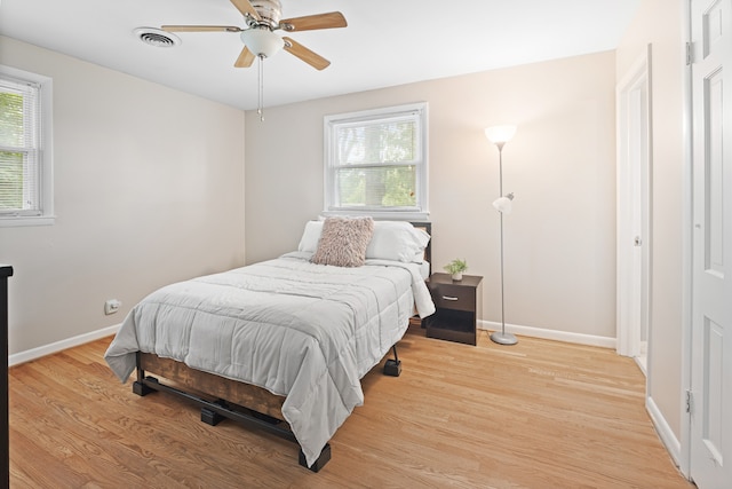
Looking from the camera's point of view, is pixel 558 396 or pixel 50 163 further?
pixel 50 163

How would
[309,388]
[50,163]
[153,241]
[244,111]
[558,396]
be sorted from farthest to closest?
[244,111], [153,241], [50,163], [558,396], [309,388]

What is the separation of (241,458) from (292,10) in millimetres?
2708

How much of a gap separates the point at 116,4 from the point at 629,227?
158 inches

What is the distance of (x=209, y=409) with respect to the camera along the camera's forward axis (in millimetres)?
2029

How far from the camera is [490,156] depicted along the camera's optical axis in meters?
3.48

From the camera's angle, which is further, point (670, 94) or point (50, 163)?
point (50, 163)

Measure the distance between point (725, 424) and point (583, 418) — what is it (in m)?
0.84

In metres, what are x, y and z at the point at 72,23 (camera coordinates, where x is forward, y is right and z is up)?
(2.56, -2.09, 1.58)

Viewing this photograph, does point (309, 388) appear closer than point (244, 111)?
Yes

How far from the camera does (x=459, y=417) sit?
210cm

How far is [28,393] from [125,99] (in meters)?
2.64

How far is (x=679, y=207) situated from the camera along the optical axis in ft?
5.52

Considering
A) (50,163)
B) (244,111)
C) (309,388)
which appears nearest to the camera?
(309,388)

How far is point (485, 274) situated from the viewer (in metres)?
3.56

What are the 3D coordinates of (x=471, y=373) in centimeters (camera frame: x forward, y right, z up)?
(265, 78, -95)

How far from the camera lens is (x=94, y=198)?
3295 millimetres

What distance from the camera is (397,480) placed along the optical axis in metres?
1.62

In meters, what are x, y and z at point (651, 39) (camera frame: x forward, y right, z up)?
(2.11, 1.68, 1.20)

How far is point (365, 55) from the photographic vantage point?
3.12m

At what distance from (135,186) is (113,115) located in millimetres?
675

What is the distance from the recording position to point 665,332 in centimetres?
188

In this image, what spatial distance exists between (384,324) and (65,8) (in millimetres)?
2977
